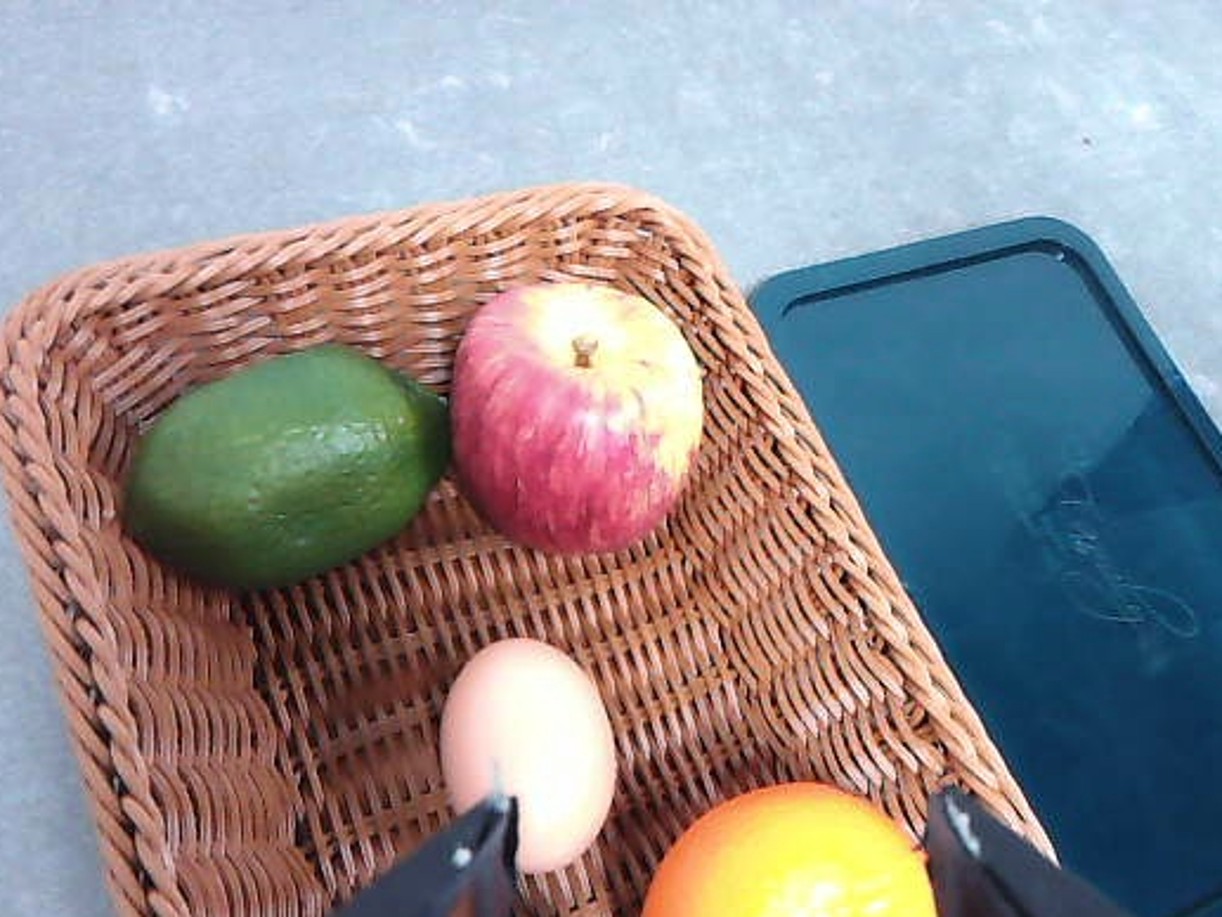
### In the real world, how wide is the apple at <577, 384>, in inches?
Somewhere near 2.6 in.

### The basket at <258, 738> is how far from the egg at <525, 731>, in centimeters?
Roughly 7.5 cm.

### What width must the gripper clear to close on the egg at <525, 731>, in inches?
I'd put it at 1.7 in.

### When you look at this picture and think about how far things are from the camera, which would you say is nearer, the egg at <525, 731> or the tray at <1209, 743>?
The egg is the nearer one.

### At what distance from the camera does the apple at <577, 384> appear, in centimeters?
Depth: 27.8 cm.

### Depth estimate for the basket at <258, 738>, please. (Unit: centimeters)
It's roughly 28.3 cm from the lens.

